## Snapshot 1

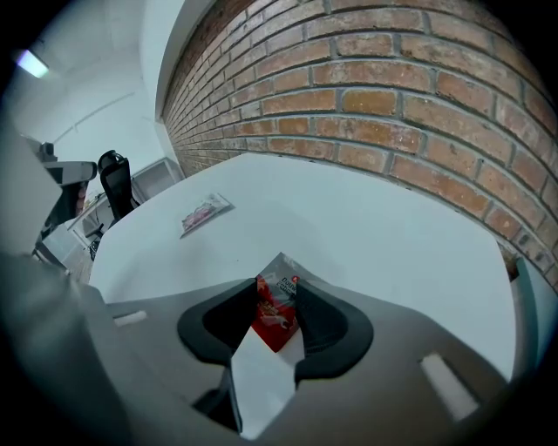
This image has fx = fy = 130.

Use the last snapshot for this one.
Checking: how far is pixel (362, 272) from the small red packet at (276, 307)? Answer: about 8.7 cm
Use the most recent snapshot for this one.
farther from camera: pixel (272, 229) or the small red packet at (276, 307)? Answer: pixel (272, 229)
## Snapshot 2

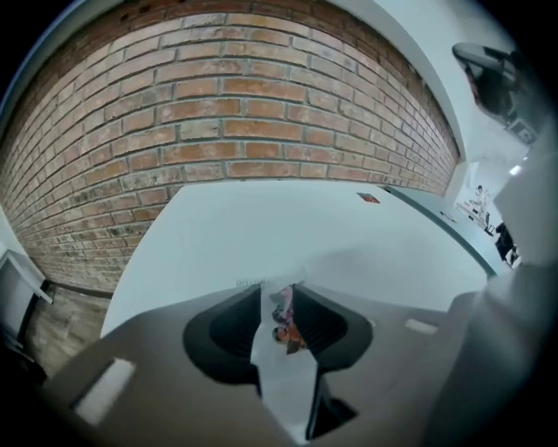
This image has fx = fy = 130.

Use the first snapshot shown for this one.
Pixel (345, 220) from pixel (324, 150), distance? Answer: about 22.1 cm
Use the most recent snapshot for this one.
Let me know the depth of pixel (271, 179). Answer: about 42.3 cm
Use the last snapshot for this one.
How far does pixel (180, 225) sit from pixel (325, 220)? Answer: about 26.1 cm
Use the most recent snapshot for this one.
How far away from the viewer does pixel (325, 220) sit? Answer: about 24.4 cm
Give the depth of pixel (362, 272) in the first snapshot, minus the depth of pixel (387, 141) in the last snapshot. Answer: -33.8 cm
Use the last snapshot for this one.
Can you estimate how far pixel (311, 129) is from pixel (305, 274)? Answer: about 42.4 cm
